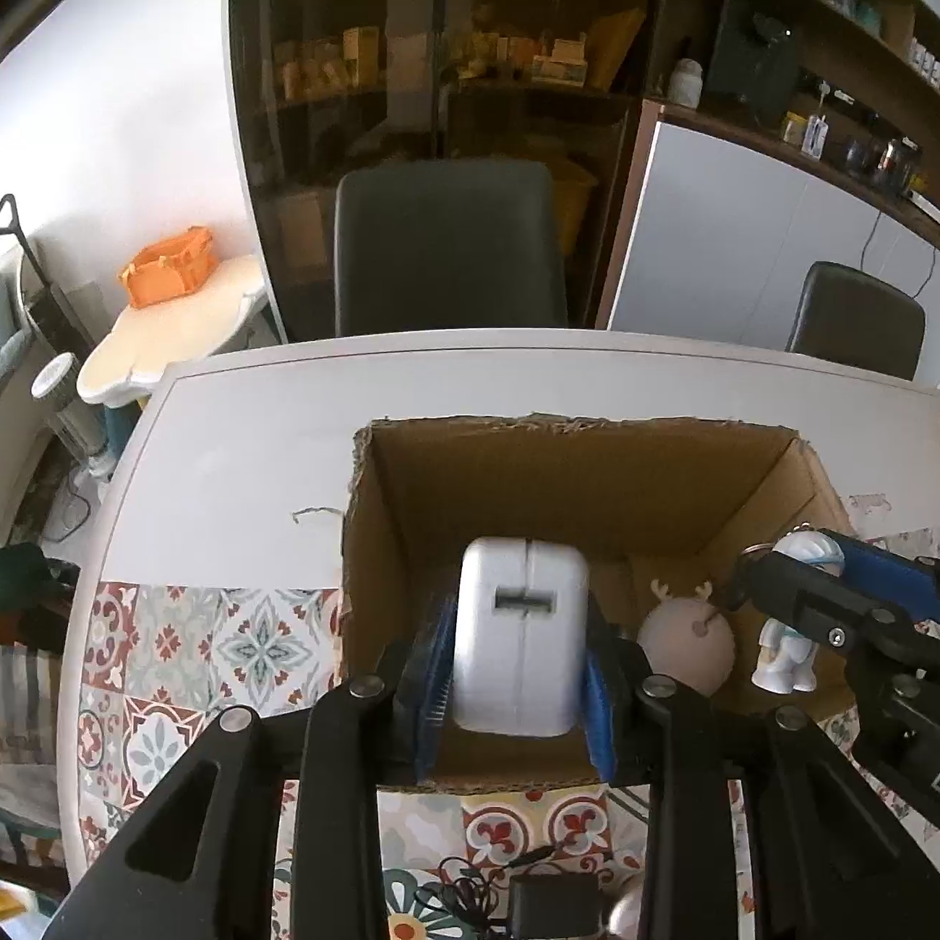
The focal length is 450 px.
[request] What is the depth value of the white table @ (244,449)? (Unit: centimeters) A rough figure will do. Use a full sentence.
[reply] The white table @ (244,449) appears at a camera distance of 36 cm.
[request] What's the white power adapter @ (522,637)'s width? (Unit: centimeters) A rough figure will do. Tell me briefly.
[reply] In reality, the white power adapter @ (522,637) is 3 cm wide.
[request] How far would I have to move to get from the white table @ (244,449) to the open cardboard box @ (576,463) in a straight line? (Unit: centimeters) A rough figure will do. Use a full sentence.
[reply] Between the white table @ (244,449) and the open cardboard box @ (576,463), the distance is 32 cm.
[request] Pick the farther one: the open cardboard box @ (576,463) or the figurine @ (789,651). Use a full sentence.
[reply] As for the open cardboard box @ (576,463) and the figurine @ (789,651), the farther away is the open cardboard box.
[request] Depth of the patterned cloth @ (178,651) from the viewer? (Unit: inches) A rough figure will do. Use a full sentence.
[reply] The patterned cloth @ (178,651) appears at a camera distance of 10 in.
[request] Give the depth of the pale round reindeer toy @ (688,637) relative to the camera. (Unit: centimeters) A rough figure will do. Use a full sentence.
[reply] The range from the camera to the pale round reindeer toy @ (688,637) is 25 cm.
